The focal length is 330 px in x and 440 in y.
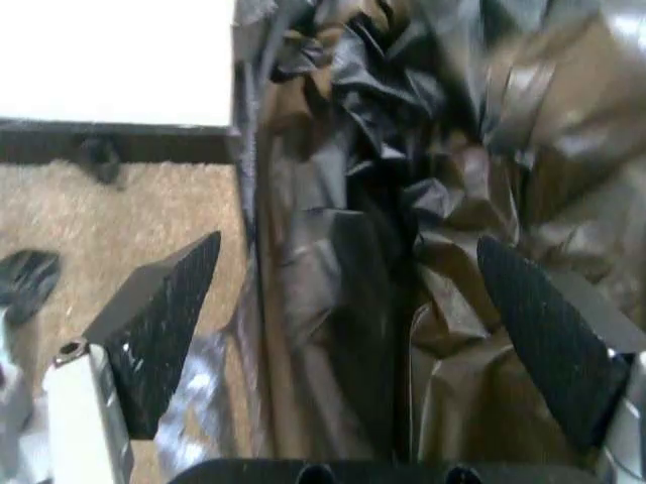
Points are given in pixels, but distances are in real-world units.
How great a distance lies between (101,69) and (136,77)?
3.2 centimetres

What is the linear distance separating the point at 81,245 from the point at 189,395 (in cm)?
18.4

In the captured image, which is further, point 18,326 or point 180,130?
point 180,130

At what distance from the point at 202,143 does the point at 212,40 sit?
116 millimetres

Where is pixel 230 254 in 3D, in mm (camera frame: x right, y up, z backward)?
(-116, -12, -418)

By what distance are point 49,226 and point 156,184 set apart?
0.394 ft

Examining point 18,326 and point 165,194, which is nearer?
point 18,326

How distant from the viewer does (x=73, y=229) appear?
0.38 m

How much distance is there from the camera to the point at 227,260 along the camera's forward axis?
0.41 m

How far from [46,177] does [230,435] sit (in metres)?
0.32

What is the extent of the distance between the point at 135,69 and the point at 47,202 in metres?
0.17

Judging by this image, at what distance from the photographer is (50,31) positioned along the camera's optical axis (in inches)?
11.89

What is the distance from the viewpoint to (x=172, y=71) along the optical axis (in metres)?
0.35

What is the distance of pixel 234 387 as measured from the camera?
14.37 inches

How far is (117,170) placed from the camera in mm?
410

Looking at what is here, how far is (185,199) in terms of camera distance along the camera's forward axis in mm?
425

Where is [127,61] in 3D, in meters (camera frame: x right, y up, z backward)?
(-0.201, 0.141, -0.336)

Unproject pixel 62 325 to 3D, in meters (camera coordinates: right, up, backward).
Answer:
(-0.275, -0.066, -0.343)

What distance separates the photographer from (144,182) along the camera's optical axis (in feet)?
1.38

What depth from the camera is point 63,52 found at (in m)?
0.32

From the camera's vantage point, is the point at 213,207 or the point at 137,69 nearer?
the point at 137,69
